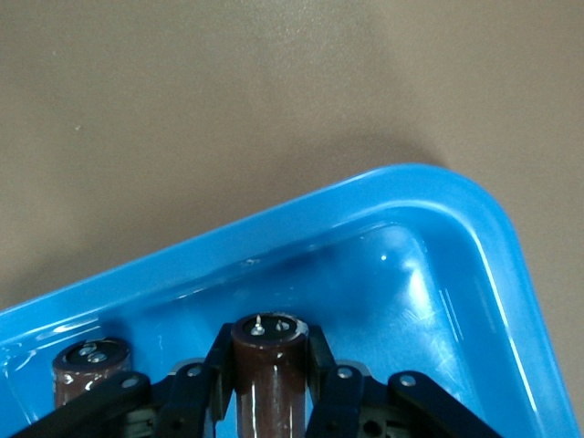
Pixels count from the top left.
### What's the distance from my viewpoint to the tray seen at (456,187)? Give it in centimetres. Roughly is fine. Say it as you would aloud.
Eleven centimetres.

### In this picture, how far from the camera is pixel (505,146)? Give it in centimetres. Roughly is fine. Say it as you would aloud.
Thirteen centimetres.

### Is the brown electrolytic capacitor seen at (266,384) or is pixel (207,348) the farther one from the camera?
Pixel (207,348).

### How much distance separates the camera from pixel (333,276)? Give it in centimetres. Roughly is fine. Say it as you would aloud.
Fifteen centimetres.

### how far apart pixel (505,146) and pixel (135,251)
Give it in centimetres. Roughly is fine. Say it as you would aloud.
Sixteen centimetres.

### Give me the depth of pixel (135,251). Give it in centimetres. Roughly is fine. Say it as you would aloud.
Sixteen centimetres.

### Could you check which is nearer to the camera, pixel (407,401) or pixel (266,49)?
Pixel (407,401).

